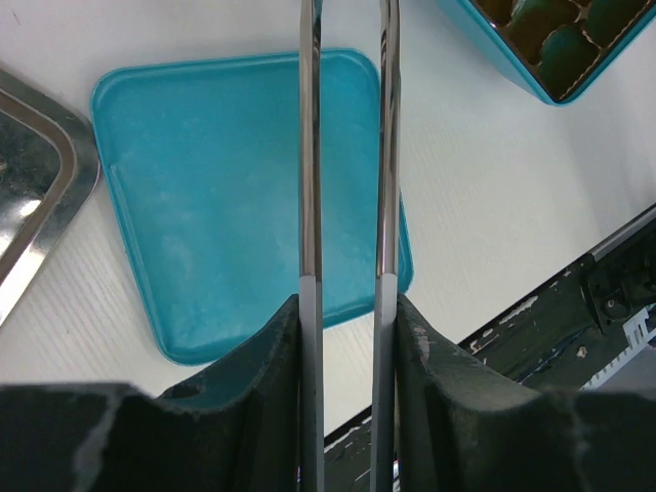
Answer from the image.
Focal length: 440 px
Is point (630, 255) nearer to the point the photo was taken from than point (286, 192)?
no
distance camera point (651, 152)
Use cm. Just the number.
43.0
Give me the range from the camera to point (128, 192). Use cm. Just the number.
27.4
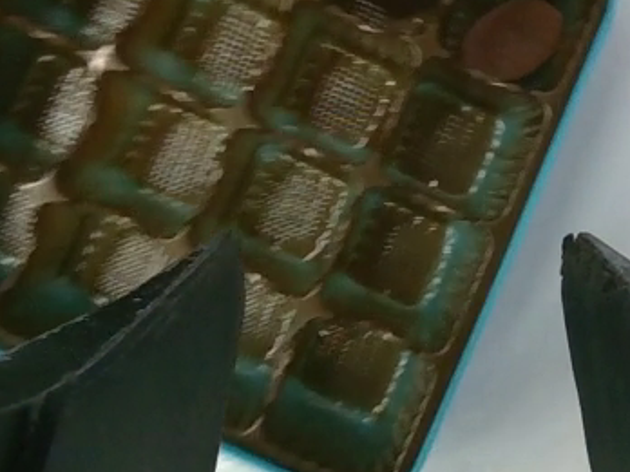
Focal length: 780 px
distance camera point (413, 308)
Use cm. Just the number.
25.8
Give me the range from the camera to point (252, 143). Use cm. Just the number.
25.6
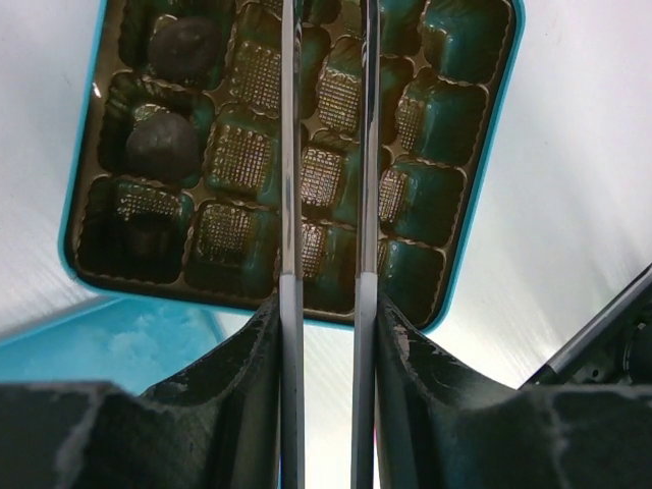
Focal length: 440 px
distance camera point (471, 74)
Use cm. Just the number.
23.2
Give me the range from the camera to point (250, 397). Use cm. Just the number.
7.0
